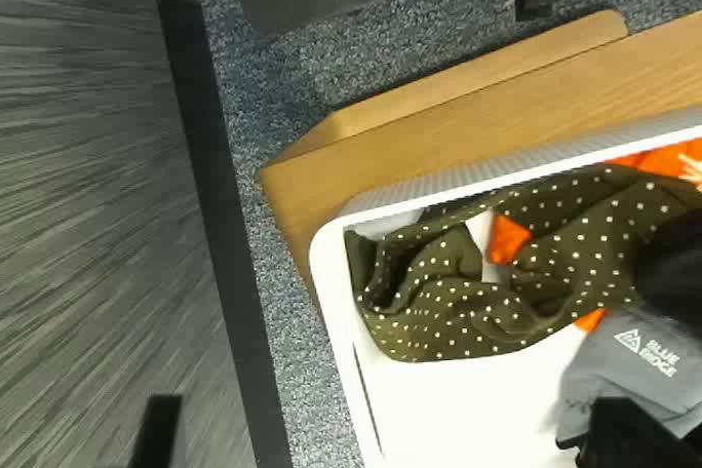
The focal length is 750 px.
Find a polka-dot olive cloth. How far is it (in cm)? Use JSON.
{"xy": [441, 316], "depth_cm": 58.1}
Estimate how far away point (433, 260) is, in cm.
56.6
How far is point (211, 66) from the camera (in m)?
1.262
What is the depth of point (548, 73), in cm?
55.9
